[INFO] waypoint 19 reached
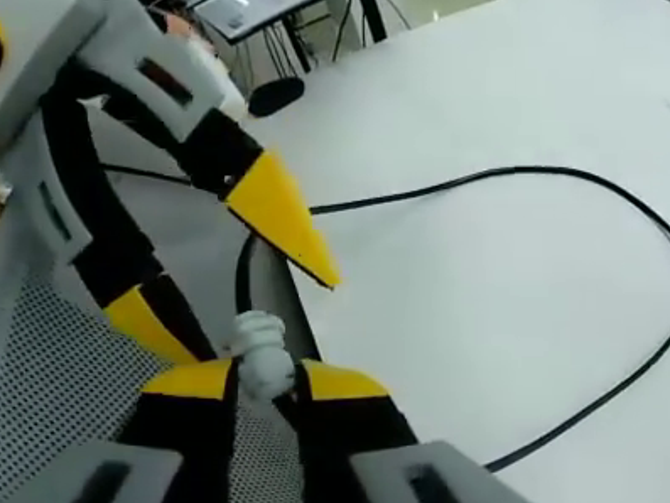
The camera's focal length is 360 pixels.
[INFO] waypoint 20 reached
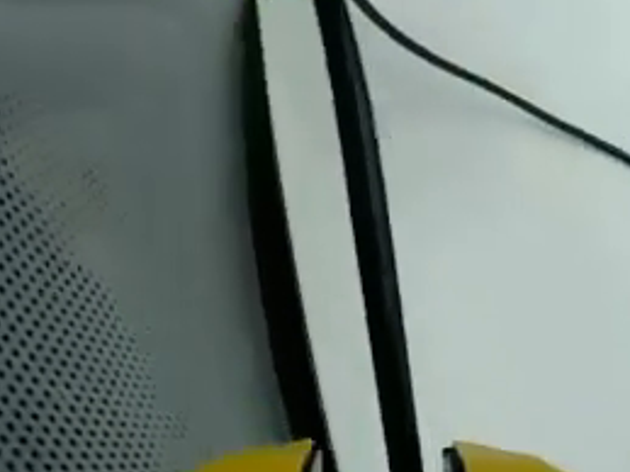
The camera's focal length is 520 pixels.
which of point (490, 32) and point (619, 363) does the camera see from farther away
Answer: point (490, 32)
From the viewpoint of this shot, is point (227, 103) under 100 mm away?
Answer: nope
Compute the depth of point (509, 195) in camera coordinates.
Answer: 279 mm
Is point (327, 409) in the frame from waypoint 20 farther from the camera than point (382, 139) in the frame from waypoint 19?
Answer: nope
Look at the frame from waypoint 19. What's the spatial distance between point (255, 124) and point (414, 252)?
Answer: 342 mm
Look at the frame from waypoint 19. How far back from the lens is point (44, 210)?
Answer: 98 mm
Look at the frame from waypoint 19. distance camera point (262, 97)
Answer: 529 mm
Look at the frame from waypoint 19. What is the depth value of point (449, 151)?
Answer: 376 mm
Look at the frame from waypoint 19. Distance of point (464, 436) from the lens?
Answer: 220 mm
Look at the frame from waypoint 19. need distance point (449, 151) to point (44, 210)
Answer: 378 mm
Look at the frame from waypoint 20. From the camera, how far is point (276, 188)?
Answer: 279 mm
